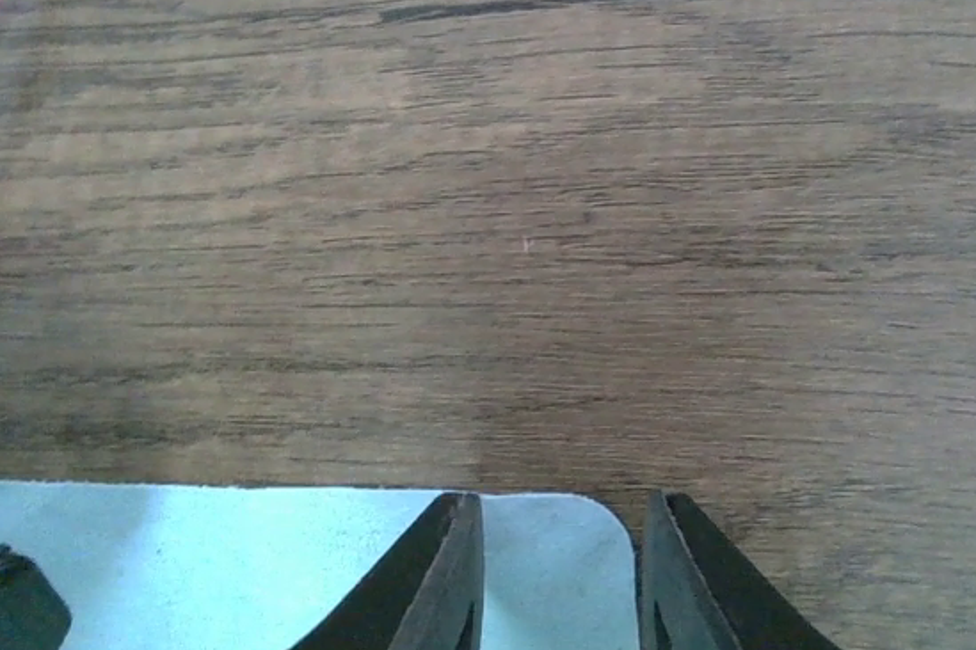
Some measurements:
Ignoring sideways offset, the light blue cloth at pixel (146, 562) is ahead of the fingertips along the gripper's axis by 0.6 cm.
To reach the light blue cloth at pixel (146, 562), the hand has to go left.
